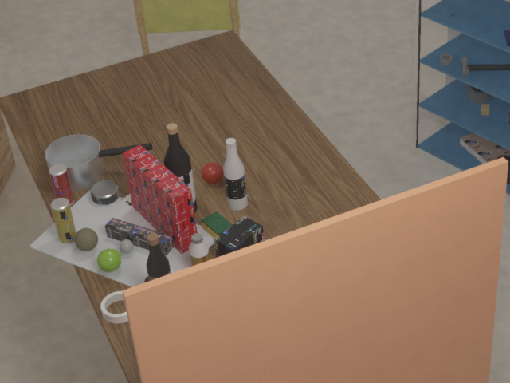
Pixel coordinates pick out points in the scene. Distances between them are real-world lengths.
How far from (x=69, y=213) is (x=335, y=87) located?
2302 mm

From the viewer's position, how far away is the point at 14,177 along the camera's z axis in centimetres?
475.8

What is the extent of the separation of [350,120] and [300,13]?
101.1 centimetres

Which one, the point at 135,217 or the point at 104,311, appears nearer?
the point at 104,311

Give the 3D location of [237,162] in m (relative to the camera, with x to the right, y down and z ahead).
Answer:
(-0.049, -0.083, 3.100)

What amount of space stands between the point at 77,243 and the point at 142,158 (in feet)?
0.990

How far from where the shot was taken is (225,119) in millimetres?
3560

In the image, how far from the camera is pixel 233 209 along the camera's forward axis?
3193 millimetres

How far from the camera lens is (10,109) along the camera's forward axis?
3702 mm

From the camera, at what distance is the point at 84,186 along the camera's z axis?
3315 mm

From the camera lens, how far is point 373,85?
16.741ft

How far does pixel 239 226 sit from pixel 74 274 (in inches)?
55.46

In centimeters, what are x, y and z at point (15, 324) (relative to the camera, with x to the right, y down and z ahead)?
(-89.4, 49.5, 404.7)

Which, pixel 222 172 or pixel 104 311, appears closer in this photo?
pixel 104 311

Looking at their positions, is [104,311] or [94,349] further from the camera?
[94,349]

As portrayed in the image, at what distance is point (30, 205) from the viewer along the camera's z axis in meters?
4.596

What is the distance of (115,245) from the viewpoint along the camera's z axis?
3.106m
